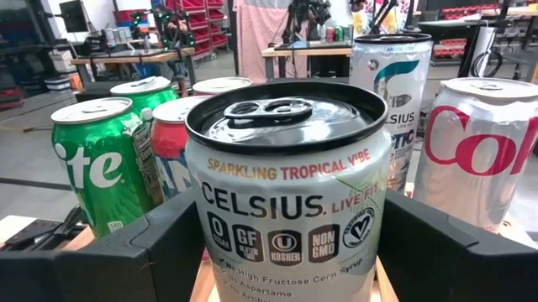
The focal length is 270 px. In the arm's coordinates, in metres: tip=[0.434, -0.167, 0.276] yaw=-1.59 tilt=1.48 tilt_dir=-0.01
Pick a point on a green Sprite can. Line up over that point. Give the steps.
Green Sprite can: pixel (102, 145)
Going straight down, the gripper lands at: (293, 194)
Gap right in the picture ≈ -0.125 m
Gap up in the picture ≈ 0.078 m
Picture right, in the arm's axes = (cos(yaw), sin(yaw)) = (cos(-1.59), sin(-1.59)) = (-0.019, -1.000)
Picture up, in the arm's axes = (-sin(yaw), cos(yaw)) = (1.000, -0.019)
Move = gap right × picture right + gap up × picture up = -0.125 × (-0.019, -1.000) + 0.078 × (1.000, -0.019) = (0.080, 0.124) m
Target = tip + move = (0.434, -0.167) + (0.080, 0.124) = (0.514, -0.043) m
Distance to move = √(0.080² + 0.124²) = 0.148 m
Already lined up (within 0.02 m)? 0.148 ≥ 0.02, so no
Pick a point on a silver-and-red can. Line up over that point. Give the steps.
Silver-and-red can: pixel (482, 124)
Going straight down, the gripper lands at: (293, 194)
Gap right in the picture ≈ 0.126 m
Gap up in the picture ≈ 0.072 m
Picture right, in the arm's axes = (cos(yaw), sin(yaw)) = (cos(-1.59), sin(-1.59)) = (-0.019, -1.000)
Picture up, in the arm's axes = (-sin(yaw), cos(yaw)) = (1.000, -0.019)
Move = gap right × picture right + gap up × picture up = 0.126 × (-0.019, -1.000) + 0.072 × (1.000, -0.019) = (0.070, -0.127) m
Target = tip + move = (0.434, -0.167) + (0.070, -0.127) = (0.504, -0.294) m
Distance to move = √(0.070² + (-0.127)²) = 0.145 m
Already lined up (within 0.02 m)? 0.145 ≥ 0.02, so no
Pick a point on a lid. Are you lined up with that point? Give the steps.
Lid: pixel (94, 110)
Going straight down, the gripper lands at: (293, 194)
Gap right in the picture ≈ -0.135 m
Gap up in the picture ≈ 0.099 m
Picture right, in the arm's axes = (cos(yaw), sin(yaw)) = (cos(-1.59), sin(-1.59)) = (-0.019, -1.000)
Picture up, in the arm's axes = (-sin(yaw), cos(yaw)) = (1.000, -0.019)
Move = gap right × picture right + gap up × picture up = -0.135 × (-0.019, -1.000) + 0.099 × (1.000, -0.019) = (0.102, 0.133) m
Target = tip + move = (0.434, -0.167) + (0.102, 0.133) = (0.536, -0.034) m
Distance to move = √(0.102² + 0.133²) = 0.168 m
Lined up (within 0.02 m)? 0.168 ≥ 0.02, so no
